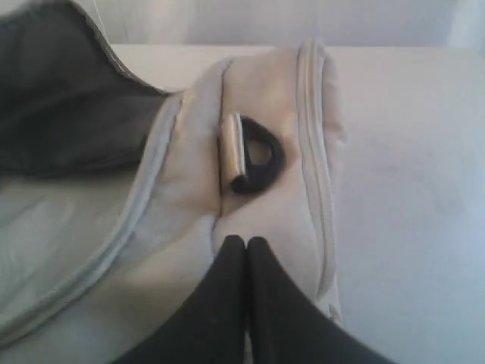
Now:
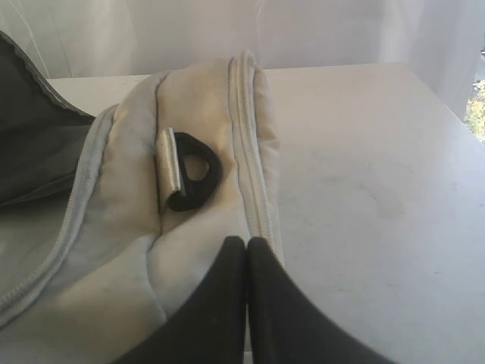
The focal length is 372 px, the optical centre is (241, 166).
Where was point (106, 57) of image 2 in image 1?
[164, 25]
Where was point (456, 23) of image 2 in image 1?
out of view
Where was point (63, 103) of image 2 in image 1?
[126, 73]
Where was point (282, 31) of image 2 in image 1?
[345, 6]
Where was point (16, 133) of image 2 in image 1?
[84, 101]
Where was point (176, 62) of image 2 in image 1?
[233, 34]
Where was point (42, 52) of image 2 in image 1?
[103, 17]
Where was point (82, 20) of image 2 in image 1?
out of view
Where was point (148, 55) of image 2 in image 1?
[205, 26]
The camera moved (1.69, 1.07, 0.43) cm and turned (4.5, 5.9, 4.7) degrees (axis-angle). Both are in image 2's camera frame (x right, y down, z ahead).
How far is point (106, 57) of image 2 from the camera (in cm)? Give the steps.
In image 1: (164, 25)
Lens distortion: small
With the camera's turn undone = (164, 25) rotated by (-4.5, -5.9, -4.7) degrees = (115, 62)
Disparity in x = 115 - 106 = 9 px, too small to triangulate
Depth ~ 77.6 cm
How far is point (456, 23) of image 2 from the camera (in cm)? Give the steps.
In image 1: out of view, so can't triangulate
Depth ~ 70.8 cm
